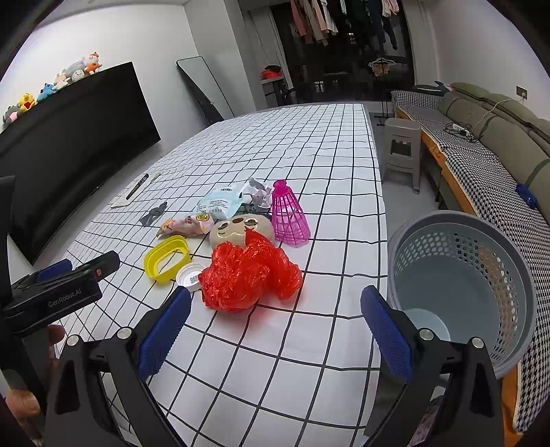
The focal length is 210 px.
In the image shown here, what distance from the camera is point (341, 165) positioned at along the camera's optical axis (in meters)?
0.376

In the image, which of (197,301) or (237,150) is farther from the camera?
(237,150)

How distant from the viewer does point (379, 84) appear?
2.600 metres

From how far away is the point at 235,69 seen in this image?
1.919m

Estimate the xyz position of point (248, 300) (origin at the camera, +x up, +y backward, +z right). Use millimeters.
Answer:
(-61, -160, -21)

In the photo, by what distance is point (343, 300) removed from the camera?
0.589 ft

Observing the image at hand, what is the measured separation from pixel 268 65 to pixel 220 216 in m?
3.662

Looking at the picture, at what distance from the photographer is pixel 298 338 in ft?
0.529

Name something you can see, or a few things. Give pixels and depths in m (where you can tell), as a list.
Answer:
- basket [462,220]
- red bag [249,277]: 0.162 m

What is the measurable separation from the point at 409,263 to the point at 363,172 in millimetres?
178

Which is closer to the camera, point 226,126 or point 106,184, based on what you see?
point 226,126

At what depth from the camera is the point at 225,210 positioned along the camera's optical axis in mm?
292

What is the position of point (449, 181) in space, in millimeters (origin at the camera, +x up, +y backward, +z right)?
(254, -879, 981)

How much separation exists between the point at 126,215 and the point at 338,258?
0.525m

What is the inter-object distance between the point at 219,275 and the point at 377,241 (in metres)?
0.173

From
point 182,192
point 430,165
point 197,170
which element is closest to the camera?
point 182,192

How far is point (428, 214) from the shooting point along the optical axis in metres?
0.263

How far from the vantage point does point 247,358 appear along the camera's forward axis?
0.157m
